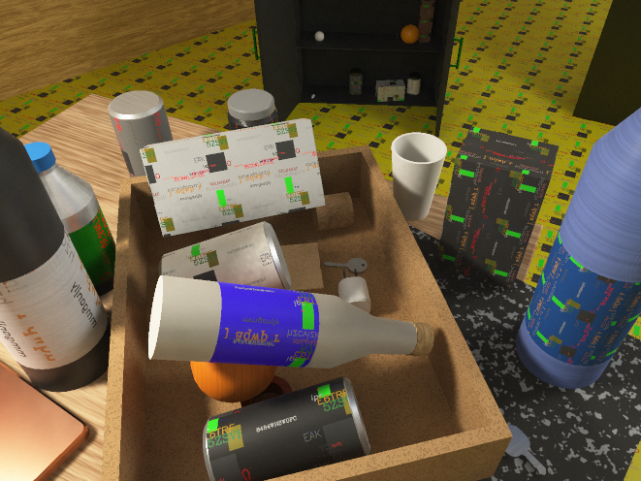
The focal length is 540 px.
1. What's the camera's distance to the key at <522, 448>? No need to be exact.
approximately 0.46 m
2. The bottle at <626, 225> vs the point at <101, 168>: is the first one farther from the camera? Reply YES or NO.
NO
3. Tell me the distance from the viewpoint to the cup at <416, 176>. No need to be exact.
approximately 0.63 m
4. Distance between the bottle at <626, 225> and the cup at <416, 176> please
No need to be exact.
approximately 0.29 m
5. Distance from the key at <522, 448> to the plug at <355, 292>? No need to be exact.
approximately 0.21 m
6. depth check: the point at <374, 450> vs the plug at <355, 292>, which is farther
the plug at <355, 292>
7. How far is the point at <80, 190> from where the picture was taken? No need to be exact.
approximately 0.52 m
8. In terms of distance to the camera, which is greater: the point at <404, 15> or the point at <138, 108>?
the point at <404, 15>
